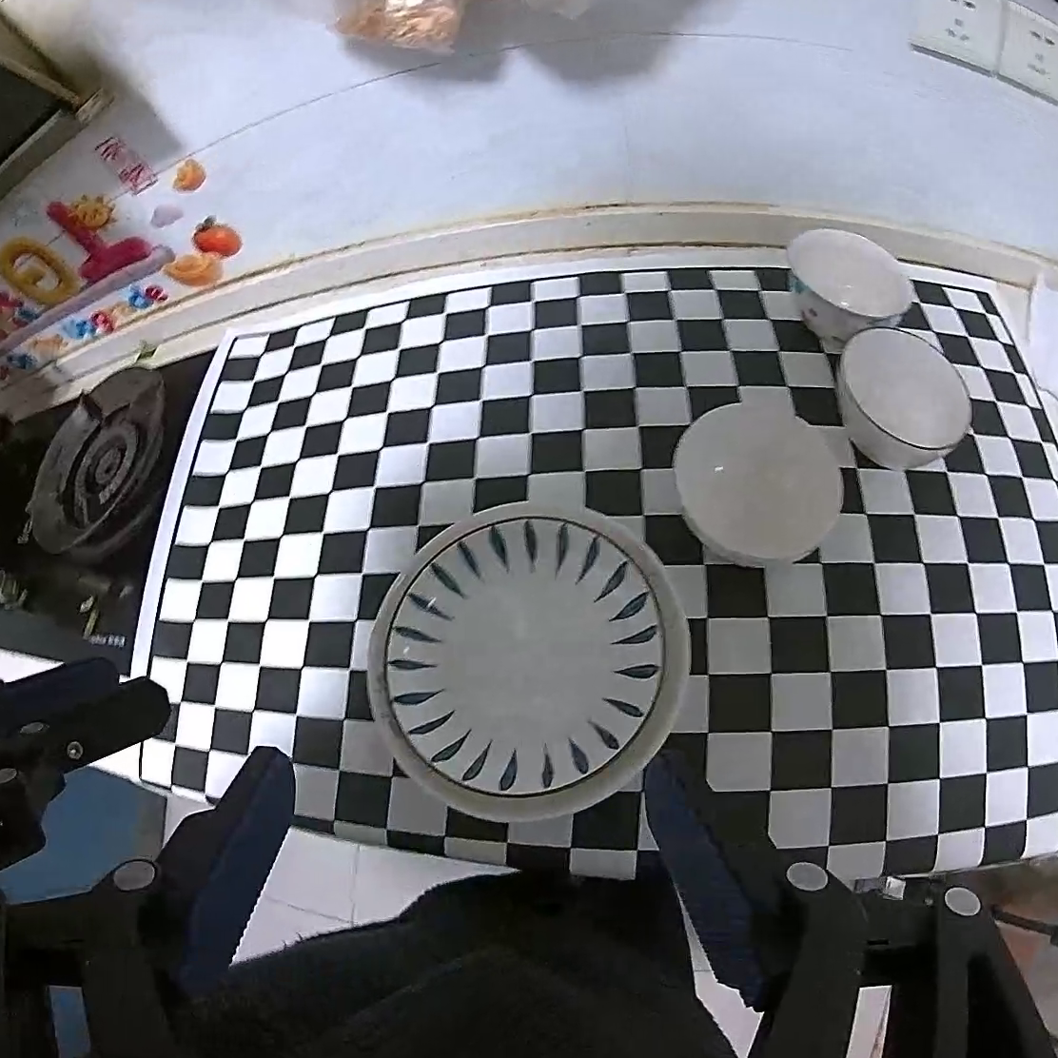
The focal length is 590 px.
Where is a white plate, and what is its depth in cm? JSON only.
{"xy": [527, 671], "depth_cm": 38.2}
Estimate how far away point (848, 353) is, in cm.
33.2
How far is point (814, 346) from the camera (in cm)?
40.4
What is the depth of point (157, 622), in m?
0.52
